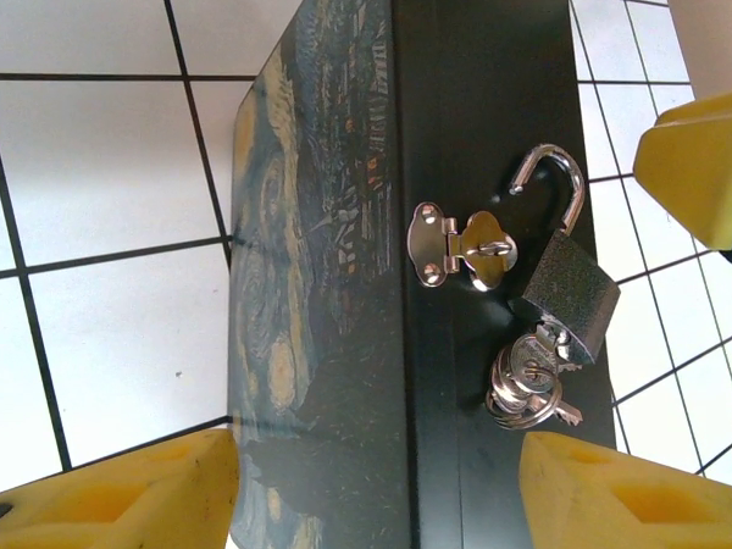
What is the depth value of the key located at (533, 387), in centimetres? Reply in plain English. The distance from the camera to the key located at (533, 387) is 13.0 cm.
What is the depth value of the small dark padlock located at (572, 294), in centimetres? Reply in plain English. The distance from the camera to the small dark padlock located at (572, 294) is 13.7 cm.
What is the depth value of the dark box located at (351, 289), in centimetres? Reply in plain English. The distance from the camera to the dark box located at (351, 289) is 14.8 cm.
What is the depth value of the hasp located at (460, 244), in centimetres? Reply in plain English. The distance from the camera to the hasp located at (460, 244) is 13.2 cm.
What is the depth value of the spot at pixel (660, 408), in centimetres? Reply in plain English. The distance from the camera to the spot at pixel (660, 408) is 45.0 cm.
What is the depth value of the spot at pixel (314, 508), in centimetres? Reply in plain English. The distance from the camera to the spot at pixel (314, 508) is 16.3 cm.
